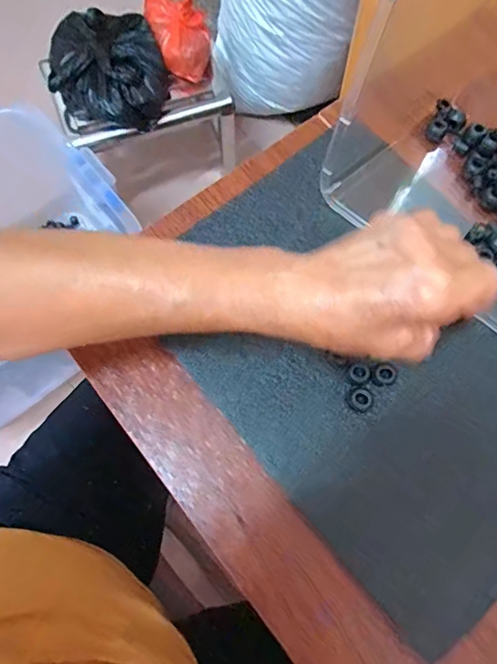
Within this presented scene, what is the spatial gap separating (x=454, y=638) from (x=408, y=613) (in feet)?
0.099

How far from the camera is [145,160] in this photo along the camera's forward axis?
105.2 centimetres

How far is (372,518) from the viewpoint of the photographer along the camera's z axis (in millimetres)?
320

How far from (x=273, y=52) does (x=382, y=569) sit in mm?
877

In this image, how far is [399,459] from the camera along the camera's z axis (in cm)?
32.7

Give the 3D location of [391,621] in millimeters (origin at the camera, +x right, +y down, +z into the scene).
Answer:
(95, 192, 297)

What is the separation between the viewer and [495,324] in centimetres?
34.7

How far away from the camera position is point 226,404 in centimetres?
33.3

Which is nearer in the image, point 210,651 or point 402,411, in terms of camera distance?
point 402,411

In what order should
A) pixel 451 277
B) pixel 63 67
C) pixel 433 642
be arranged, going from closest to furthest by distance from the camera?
pixel 451 277
pixel 433 642
pixel 63 67

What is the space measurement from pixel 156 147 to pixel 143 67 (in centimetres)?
23.9

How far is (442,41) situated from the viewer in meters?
0.427

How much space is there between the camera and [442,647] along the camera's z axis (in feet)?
0.930

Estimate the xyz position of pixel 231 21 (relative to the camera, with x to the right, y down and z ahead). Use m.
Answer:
(-0.030, -0.580, 0.895)

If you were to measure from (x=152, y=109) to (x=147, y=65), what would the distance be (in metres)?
0.093

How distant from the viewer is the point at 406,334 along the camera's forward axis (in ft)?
0.806

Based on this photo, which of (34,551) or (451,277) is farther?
(34,551)

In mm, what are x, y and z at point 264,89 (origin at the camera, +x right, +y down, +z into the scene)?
(33, -491, 963)

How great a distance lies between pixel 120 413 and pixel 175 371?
0.162ft

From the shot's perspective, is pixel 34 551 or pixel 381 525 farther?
pixel 34 551

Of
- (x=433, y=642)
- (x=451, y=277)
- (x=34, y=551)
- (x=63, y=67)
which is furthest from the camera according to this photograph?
(x=63, y=67)

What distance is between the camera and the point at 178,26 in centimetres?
78.6

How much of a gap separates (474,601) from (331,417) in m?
0.149
